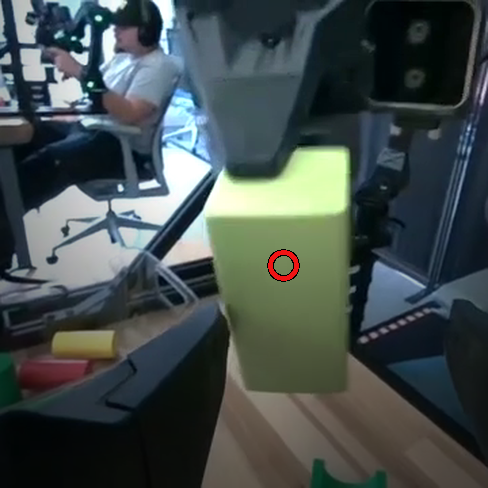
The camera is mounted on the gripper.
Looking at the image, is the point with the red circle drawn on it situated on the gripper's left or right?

Left

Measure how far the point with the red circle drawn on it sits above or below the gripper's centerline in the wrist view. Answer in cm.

1.9 cm up

